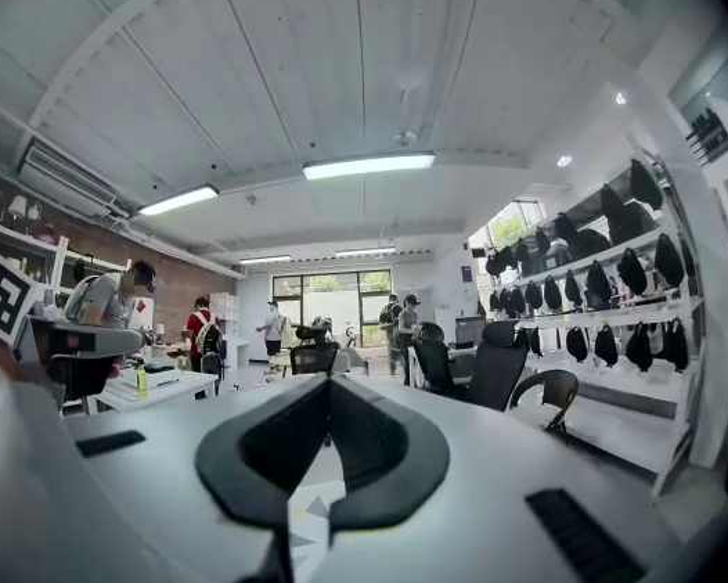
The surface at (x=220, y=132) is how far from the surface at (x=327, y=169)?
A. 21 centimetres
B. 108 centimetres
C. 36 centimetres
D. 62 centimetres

B

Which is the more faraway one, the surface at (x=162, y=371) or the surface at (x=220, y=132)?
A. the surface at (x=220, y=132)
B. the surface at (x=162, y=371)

A

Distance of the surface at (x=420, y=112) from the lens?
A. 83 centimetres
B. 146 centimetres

B

